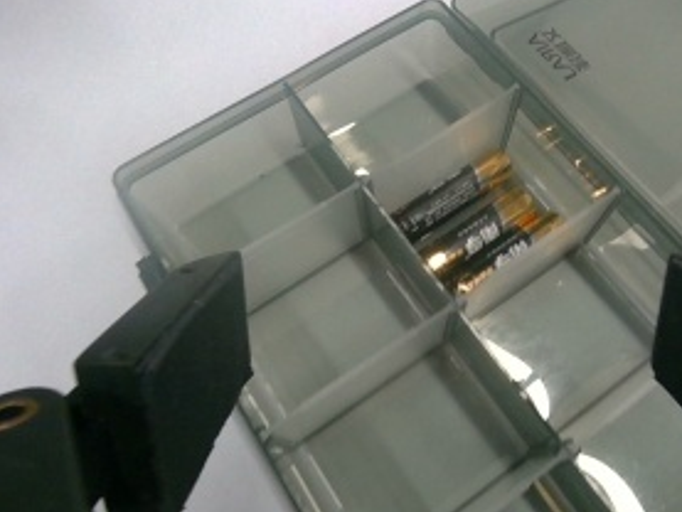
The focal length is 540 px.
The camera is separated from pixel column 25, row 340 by twenty-one centimetres.
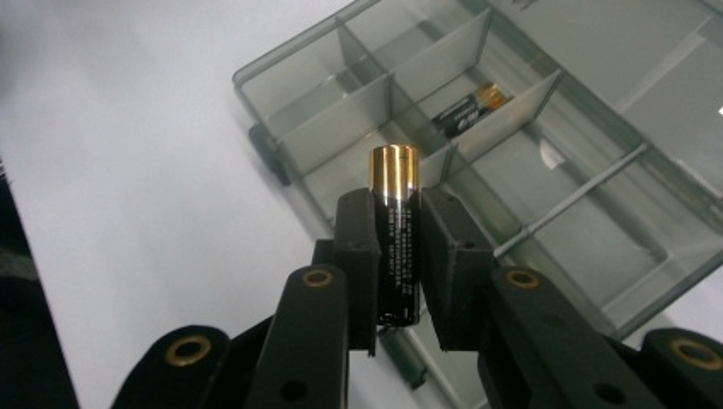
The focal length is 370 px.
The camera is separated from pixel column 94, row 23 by twenty-seven centimetres.
